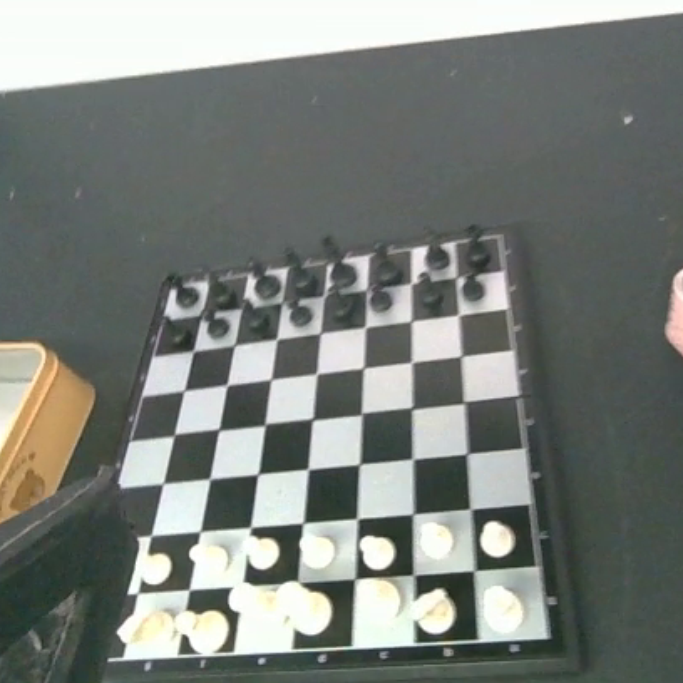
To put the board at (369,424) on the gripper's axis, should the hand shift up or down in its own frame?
Go down.
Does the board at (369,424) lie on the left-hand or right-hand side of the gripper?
Confirmed: left.
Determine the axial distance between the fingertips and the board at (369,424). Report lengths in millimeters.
245 millimeters ahead.
